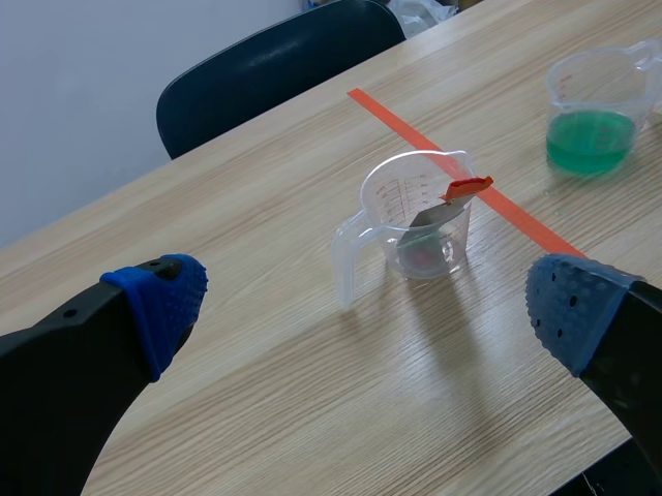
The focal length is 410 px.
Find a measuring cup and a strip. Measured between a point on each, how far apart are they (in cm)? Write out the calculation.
Measuring cup: pixel (408, 183), depth: about 37.2 cm
Strip: pixel (541, 235), depth: about 37.0 cm
Difference across the image: about 13.1 cm
Depth difference = 37.2 - 37.0 = 0.2 cm
Distance = sqrt(difference across the image^2 + depth difference^2) = sqrt(13.1^2 + 0.2^2) = 13.1 cm
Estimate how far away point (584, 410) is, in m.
0.28
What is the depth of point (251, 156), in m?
0.57
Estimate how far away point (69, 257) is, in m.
0.53
